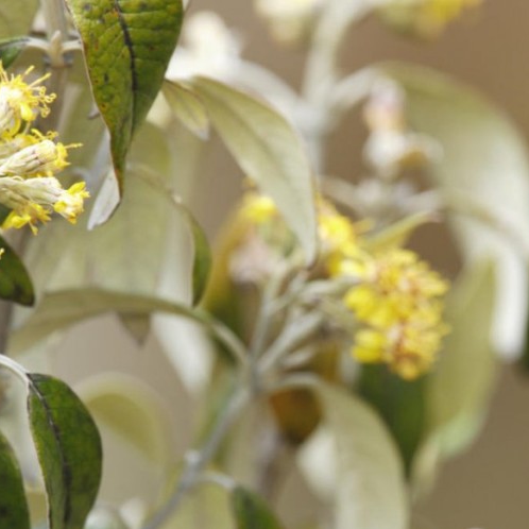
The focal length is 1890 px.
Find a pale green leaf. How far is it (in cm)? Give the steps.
Location: (483, 188)
Edge pixels: (440, 73), (521, 354)
Size in pixels = √((521 - 440)² + (354 - 73)²) = 292 px
Real size ≈ 9.2 cm
Depth = focal length · real size / size in pixels = 1890 · 9.2 / 292 = 59.5 cm
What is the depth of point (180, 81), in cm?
44.0
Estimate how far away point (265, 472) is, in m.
0.577
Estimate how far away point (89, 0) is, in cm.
38.5
